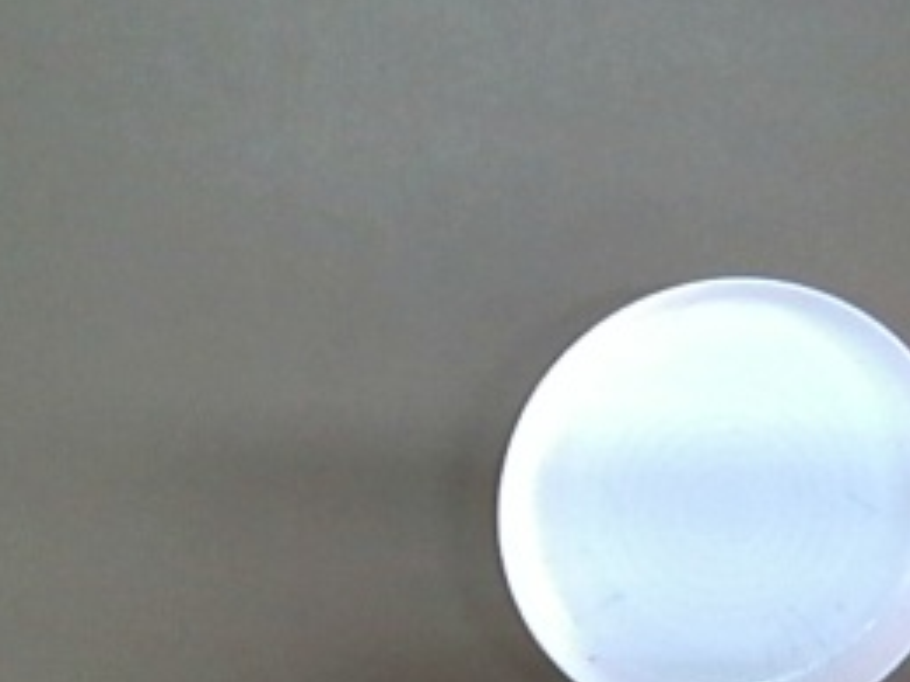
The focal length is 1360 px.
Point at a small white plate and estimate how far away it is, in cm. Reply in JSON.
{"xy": [736, 463], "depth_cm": 54.4}
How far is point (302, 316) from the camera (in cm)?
53.4
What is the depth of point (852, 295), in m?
0.534
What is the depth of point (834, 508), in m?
0.547
